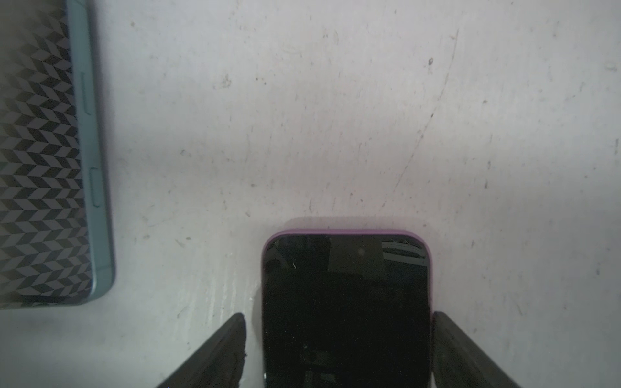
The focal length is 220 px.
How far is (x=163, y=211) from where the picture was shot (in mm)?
105

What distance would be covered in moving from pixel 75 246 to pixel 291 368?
0.11 meters

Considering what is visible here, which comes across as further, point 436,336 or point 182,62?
point 182,62

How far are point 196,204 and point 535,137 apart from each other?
0.15m

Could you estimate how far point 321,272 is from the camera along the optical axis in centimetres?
8.9

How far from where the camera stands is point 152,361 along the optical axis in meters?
0.10

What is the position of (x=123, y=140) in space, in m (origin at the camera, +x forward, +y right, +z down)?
(0.108, -0.104, -0.029)

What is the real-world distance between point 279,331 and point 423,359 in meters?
0.06

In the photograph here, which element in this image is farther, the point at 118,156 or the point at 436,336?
the point at 118,156

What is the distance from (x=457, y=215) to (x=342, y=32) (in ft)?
0.30

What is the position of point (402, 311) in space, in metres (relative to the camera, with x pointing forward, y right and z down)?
(0.087, 0.028, 0.041)

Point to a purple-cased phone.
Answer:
[346,285]

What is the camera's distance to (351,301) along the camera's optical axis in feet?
0.29

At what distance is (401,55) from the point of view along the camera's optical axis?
0.316 feet

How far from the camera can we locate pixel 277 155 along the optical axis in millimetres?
101

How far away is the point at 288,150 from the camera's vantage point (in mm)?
100

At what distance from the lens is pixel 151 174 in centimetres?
10.6
